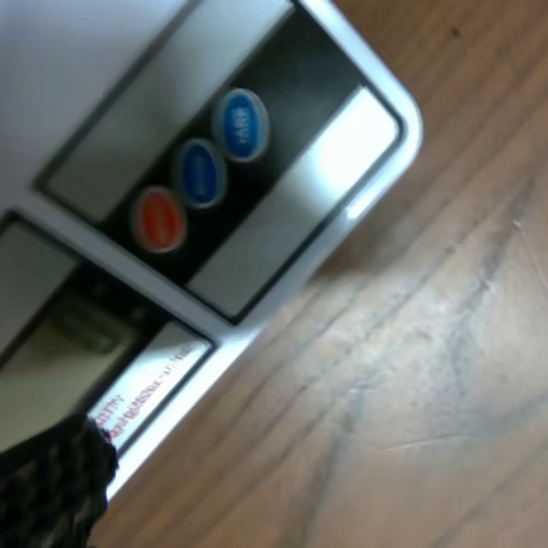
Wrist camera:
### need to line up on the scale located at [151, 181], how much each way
Correction is 4.3 cm left and 4.2 cm up.

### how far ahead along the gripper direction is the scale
3.7 cm in the pointing direction.

